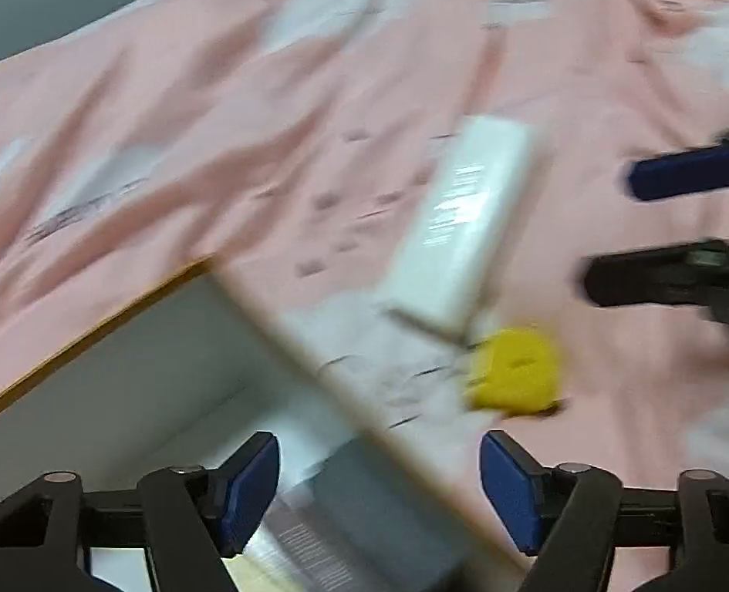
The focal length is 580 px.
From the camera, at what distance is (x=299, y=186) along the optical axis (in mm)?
440

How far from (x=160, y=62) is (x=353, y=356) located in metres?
0.38

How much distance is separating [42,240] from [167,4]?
31.8 centimetres

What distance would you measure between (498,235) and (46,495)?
311 millimetres

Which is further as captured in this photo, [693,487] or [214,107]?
[214,107]

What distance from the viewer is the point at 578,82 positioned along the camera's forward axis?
0.41 meters

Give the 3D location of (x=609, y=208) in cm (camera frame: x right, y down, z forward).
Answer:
(15.0, -5.5, 33.3)

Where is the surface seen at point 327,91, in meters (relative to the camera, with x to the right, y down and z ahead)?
(-0.034, -0.181, 0.491)

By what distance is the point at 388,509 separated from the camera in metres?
0.21

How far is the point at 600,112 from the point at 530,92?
0.229ft

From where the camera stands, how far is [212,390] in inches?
12.14

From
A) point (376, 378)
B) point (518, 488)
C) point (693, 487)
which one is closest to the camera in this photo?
point (693, 487)

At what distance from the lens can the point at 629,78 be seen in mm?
400

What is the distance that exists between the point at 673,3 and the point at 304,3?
0.41m

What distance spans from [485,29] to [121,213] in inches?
16.01

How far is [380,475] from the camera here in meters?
0.22

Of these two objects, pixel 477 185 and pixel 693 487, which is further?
pixel 477 185

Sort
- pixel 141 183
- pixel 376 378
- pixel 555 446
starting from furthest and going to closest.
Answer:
pixel 141 183, pixel 376 378, pixel 555 446

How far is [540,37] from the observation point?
51.7 centimetres

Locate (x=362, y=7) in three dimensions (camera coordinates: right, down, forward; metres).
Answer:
(-0.007, -0.331, 0.606)

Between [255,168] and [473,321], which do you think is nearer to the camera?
[473,321]

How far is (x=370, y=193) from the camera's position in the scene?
41.4cm

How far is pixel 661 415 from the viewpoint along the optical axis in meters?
0.26
